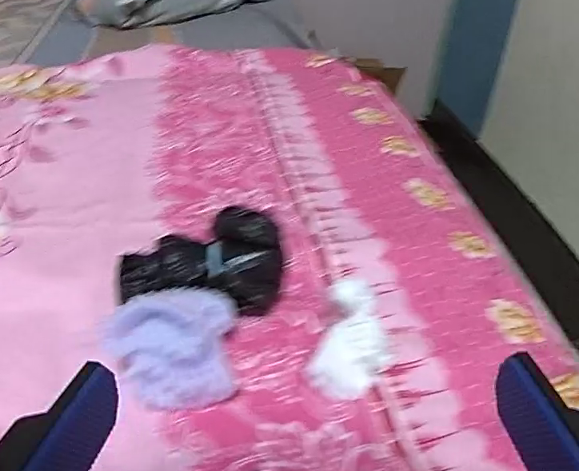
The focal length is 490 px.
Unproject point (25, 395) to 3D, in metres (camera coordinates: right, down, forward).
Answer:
(-0.159, 0.096, 0.255)

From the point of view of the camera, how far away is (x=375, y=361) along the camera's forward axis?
28.2cm

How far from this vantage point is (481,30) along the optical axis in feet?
4.823

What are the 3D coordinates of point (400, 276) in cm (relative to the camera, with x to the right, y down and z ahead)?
(8.5, 3.2, 37.2)

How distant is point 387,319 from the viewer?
336 mm

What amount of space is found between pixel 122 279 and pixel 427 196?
0.304 m

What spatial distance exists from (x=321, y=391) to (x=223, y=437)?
0.065 m

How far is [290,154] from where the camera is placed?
0.505 m

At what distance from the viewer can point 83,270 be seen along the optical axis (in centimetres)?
33.8

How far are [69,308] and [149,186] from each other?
0.156 meters

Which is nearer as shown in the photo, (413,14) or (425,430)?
(425,430)

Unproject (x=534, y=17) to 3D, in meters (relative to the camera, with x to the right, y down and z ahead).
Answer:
(0.698, -0.623, 1.181)

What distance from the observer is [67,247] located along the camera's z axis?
35.6 centimetres

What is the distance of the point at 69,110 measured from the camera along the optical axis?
1.776 feet

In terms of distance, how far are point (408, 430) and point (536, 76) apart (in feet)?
4.179

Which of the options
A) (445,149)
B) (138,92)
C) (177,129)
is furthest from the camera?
(445,149)

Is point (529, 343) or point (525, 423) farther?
point (529, 343)

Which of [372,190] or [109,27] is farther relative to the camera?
[109,27]

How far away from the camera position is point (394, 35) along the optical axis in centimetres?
168.1

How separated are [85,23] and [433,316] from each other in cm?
108.3

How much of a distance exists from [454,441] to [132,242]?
0.884 ft

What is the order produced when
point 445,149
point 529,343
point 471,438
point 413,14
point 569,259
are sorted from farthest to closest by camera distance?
point 445,149, point 413,14, point 569,259, point 529,343, point 471,438

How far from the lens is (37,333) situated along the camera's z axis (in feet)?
0.955
